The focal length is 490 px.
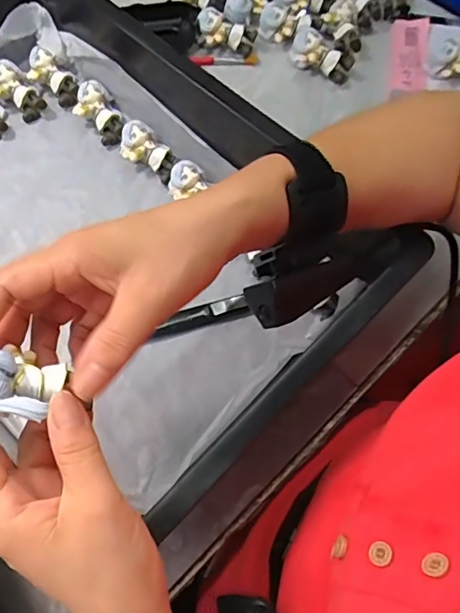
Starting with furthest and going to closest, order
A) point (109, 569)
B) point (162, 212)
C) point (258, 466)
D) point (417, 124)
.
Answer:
point (258, 466)
point (417, 124)
point (162, 212)
point (109, 569)

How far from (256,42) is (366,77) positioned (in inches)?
4.55

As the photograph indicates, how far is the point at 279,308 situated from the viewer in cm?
30.4

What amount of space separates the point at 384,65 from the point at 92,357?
1.483 ft

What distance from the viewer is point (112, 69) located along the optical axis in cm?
45.9

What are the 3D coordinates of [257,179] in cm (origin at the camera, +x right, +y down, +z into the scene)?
(1.3, -6.6, 27.2)

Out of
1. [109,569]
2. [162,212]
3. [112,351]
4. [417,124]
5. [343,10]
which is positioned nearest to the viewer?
[109,569]

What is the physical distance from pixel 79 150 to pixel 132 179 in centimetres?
6.0

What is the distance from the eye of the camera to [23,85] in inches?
18.13

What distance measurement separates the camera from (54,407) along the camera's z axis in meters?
0.213

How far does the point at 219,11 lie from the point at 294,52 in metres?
0.086

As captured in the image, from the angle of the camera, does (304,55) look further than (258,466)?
Yes

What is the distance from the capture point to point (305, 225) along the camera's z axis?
29.2 cm

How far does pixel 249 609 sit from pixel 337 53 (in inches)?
18.94

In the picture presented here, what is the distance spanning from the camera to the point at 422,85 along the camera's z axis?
514mm

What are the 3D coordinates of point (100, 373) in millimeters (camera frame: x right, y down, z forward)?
(-60, 32, 219)

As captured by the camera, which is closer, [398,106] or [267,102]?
[398,106]

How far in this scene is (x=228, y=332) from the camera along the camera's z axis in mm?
404

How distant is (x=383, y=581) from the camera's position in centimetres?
22.9

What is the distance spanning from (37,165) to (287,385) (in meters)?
0.319

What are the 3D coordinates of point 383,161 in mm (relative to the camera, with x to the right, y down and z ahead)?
(90, -85, 320)

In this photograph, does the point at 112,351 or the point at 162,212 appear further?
the point at 162,212

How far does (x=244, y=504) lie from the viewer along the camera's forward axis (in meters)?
0.357
